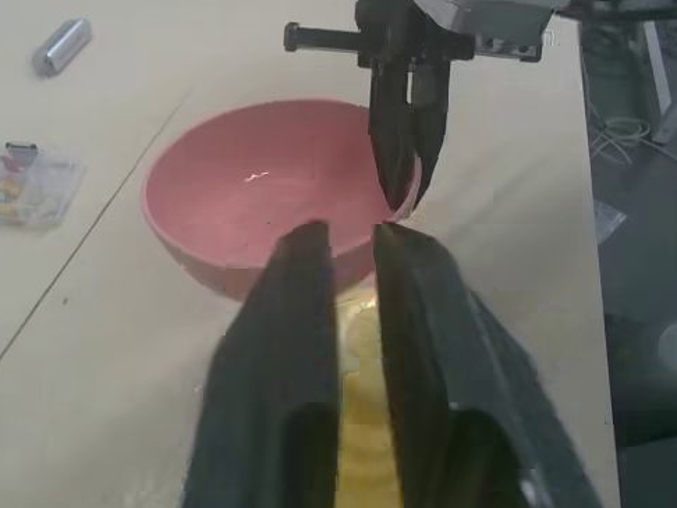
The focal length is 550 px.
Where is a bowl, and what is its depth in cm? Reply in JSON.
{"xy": [261, 170], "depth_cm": 28.9}
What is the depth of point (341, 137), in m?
0.286
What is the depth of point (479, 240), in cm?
41.7
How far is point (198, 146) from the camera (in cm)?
28.4
